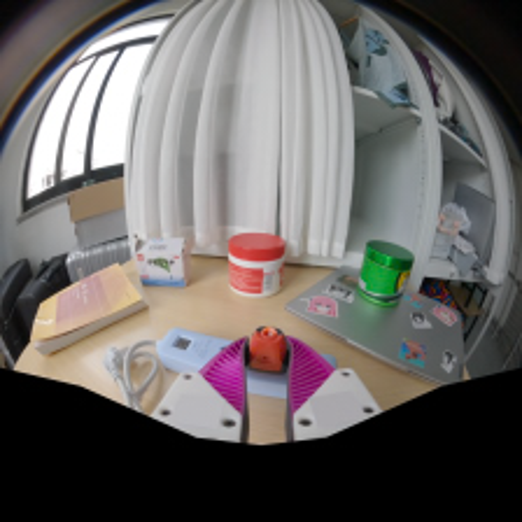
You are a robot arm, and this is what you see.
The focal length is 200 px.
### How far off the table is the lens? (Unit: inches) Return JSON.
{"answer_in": 7.6}

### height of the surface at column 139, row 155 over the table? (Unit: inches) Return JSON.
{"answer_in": 10.1}

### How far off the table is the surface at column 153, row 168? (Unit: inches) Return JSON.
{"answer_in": 8.8}

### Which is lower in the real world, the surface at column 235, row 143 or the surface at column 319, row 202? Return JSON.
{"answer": "surface at column 319, row 202"}

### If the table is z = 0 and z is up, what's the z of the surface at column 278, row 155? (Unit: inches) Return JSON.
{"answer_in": 9.2}

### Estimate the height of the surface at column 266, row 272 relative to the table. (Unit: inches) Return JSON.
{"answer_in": 2.0}

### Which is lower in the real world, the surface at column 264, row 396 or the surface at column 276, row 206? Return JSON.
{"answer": "surface at column 264, row 396"}

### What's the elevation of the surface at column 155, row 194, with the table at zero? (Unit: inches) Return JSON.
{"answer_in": 6.5}

